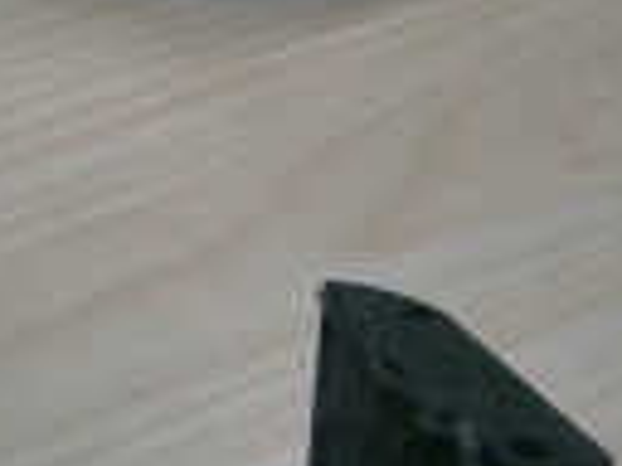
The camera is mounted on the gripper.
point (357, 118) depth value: 24.0 cm
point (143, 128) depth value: 22.5 cm
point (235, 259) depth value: 20.4 cm
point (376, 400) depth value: 9.3 cm
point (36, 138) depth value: 21.6 cm
